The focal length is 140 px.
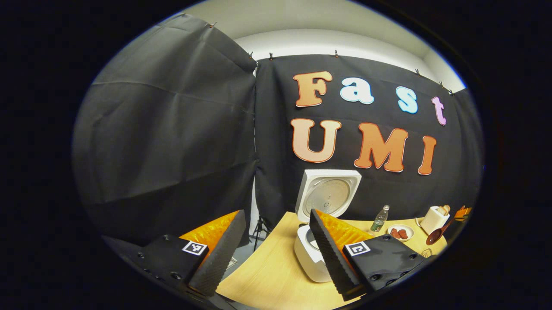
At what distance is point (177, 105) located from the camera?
0.394m

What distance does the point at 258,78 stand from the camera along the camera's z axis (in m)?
0.944

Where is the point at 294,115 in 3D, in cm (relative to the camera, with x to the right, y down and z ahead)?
(11.9, -29.3, 85.0)

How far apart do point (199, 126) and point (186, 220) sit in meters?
0.477

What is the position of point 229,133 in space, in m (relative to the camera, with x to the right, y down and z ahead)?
(-0.259, -0.136, 0.722)

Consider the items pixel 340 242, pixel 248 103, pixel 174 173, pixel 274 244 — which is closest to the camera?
pixel 340 242

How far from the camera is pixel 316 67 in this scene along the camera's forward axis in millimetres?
790

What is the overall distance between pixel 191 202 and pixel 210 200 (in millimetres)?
124

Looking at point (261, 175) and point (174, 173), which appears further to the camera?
point (261, 175)

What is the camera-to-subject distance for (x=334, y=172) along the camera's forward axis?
0.383 m

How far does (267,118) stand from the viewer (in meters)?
0.944

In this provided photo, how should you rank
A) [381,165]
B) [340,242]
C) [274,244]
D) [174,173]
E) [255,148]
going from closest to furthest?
[340,242] < [174,173] < [274,244] < [381,165] < [255,148]

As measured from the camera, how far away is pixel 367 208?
2.190ft

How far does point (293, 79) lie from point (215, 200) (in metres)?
1.010

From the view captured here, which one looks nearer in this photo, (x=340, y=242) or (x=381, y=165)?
(x=340, y=242)

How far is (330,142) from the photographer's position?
2.494 ft

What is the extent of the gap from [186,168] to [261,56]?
1.231 meters

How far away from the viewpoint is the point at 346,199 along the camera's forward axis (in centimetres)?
42.2

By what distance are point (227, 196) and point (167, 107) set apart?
606mm

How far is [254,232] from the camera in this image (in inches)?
45.79

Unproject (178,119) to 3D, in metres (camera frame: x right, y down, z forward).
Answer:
(-0.372, -0.154, 0.412)

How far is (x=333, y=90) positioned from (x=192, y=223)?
1161 mm

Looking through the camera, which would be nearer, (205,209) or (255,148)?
(205,209)
